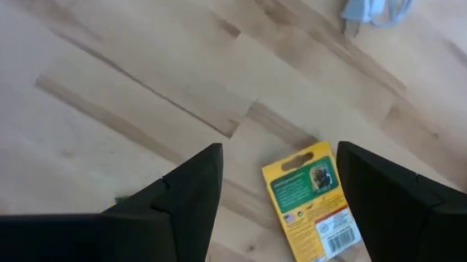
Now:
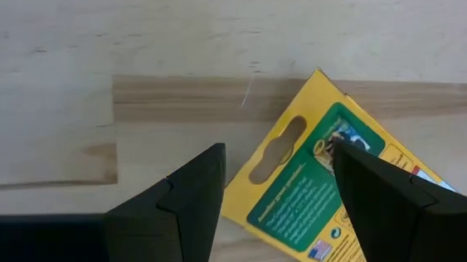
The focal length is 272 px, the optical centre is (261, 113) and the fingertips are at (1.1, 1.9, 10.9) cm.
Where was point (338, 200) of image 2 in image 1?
[308, 198]
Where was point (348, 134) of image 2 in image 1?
[326, 171]
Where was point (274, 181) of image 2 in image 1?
[289, 173]
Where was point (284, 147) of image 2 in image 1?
[300, 161]
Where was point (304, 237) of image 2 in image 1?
[286, 206]
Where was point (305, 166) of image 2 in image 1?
[303, 174]
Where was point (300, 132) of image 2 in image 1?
[308, 159]
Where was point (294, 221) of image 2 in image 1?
[286, 196]
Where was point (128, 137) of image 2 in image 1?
[246, 124]
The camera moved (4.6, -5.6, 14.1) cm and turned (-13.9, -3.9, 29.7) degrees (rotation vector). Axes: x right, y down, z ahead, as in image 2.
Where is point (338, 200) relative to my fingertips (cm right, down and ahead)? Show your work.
In image 1: (308, 198)
Lens distortion: small
With the camera's turn undone = (308, 198) rotated by (13.9, 3.9, -29.7) degrees = (344, 95)
Parallax in y = 95 - 200 = -105 px
Pixels from centre = 95 - 113 = -18 px
Depth = (focal length * move down - pixels from centre * move ahead) / parallax = (272 * (-5.6) - (-18) * 14.1) / (-105) = (-1523.2 - (-253.8)) / (-105) = -1269.4 / (-105) = 12.1 cm
Right of the camera = (x - centre x) * depth / focal length = (338 - 261) * 12.1 / 272 = 3.4 cm
Down from the camera = (y - centre y) * depth / focal length = (200 - 113) * 12.1 / 272 = 3.9 cm
From the fingertips = (right, down, depth) - fingertips = (3.4, 3.9, 12.1) - (1.1, 1.9, 10.9) = (2.3, 2.0, 1.2) cm
Between the fingers? no
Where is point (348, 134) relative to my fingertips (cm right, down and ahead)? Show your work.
In image 1: (326, 171)
Lens distortion: small
With the camera's turn undone = (326, 171) rotated by (13.9, 3.9, -29.7) degrees = (348, 63)
Parallax in y = 63 - 134 = -71 px
Pixels from centre = 63 - 113 = -50 px
Depth = (focal length * move down - pixels from centre * move ahead) / parallax = (272 * (-5.6) - (-50) * 14.1) / (-71) = (-1523.2 - (-705)) / (-71) = -818.2 / (-71) = 11.5 cm
Right of the camera = (x - centre x) * depth / focal length = (348 - 261) * 11.5 / 272 = 3.7 cm
Down from the camera = (y - centre y) * depth / focal length = (134 - 113) * 11.5 / 272 = 0.9 cm
From the fingertips = (right, down, depth) - fingertips = (3.7, 0.9, 11.5) - (1.1, 1.9, 10.9) = (2.6, -1.0, 0.6) cm
Between the fingers? maybe
